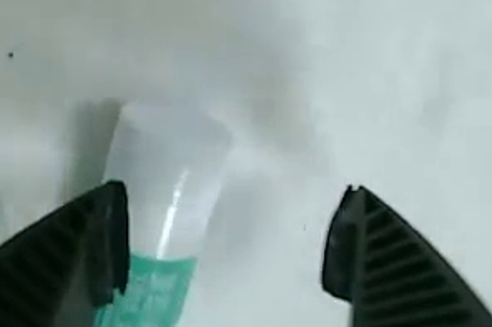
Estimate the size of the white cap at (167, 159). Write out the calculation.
Physical span ≈ 2.7 cm
Edge pixels: (143, 254), (181, 105)
Span in pixels = √((181 − 143)² + (254 − 105)²) = 154 px
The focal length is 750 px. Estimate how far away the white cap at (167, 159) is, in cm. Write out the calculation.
Depth = focal length × physical span / span in pixels = 750 × 2.7 / 154 = 13.1 cm
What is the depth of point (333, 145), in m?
0.14
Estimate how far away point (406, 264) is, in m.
0.10
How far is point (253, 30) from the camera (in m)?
0.13
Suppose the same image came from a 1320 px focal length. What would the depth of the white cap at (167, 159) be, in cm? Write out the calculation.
Depth = focal length × physical span / span in pixels = 1320 × 2.7 / 154 = 23.1 cm
